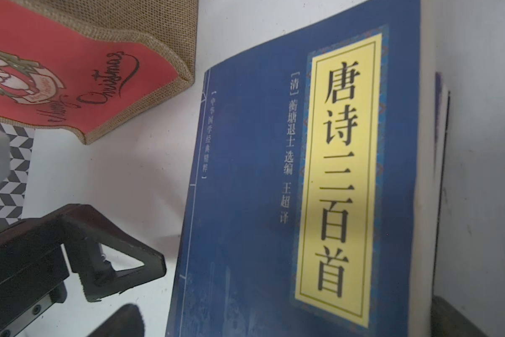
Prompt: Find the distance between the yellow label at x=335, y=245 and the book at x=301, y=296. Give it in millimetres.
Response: approx 21 millimetres

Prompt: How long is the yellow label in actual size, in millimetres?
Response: Maybe 85 millimetres.

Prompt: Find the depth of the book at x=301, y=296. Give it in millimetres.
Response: Around 94 millimetres.

